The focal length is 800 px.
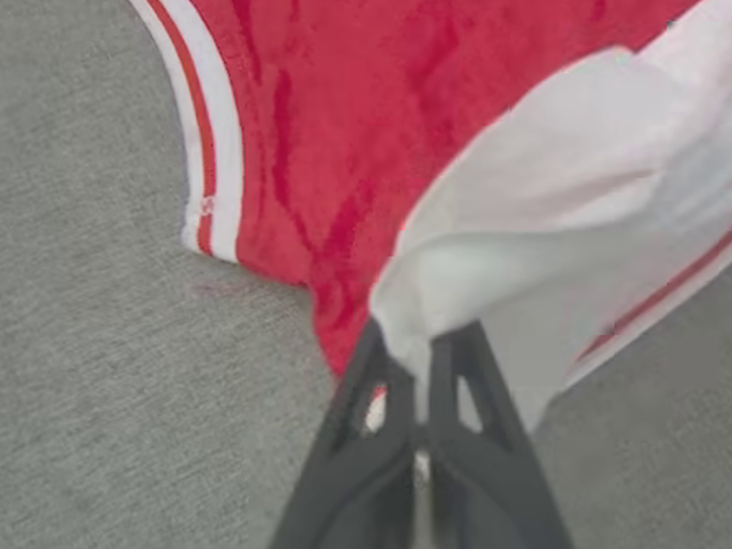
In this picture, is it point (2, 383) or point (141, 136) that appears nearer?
point (2, 383)

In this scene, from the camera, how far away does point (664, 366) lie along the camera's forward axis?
0.672ft

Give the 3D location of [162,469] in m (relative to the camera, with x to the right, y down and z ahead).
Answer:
(-0.049, 0.048, 0.203)

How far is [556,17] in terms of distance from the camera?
23.9 cm

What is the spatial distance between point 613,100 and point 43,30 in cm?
20.1

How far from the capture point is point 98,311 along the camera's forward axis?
0.220 m

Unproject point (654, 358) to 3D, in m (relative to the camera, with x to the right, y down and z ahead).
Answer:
(0.076, 0.022, 0.205)

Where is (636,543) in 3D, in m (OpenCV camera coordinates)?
(0.068, 0.067, 0.195)

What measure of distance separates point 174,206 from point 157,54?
2.14 inches

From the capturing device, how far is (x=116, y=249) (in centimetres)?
22.6

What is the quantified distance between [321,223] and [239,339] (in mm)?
37

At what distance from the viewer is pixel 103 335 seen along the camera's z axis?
21.7 cm

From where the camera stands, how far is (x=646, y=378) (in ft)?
0.669

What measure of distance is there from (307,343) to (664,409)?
9.4cm

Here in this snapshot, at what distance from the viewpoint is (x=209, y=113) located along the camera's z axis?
0.238 m

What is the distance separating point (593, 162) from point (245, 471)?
0.399 feet

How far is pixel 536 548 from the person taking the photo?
6.7cm

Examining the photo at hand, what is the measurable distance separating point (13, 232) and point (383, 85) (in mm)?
110

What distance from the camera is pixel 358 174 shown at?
223 millimetres
